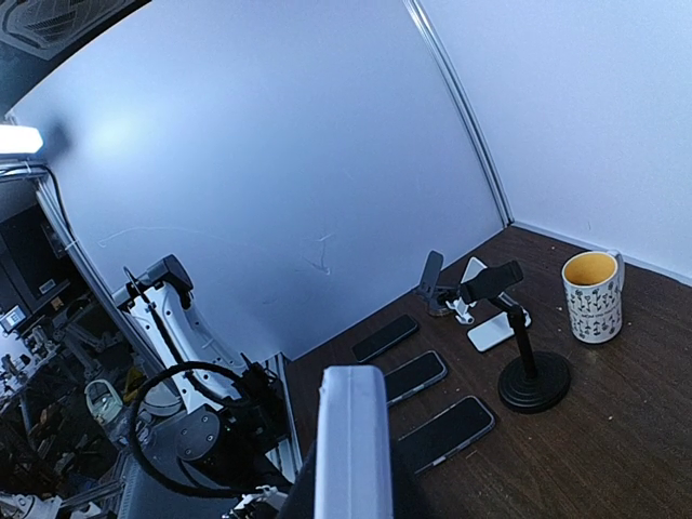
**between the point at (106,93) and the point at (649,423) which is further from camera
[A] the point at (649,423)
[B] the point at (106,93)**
[B] the point at (106,93)

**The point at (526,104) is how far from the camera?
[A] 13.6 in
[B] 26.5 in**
[B] 26.5 in

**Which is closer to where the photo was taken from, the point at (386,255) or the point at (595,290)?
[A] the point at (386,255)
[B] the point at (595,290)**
[B] the point at (595,290)

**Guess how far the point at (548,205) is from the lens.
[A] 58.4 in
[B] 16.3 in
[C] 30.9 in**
[C] 30.9 in

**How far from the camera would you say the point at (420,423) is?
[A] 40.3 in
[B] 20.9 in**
[B] 20.9 in

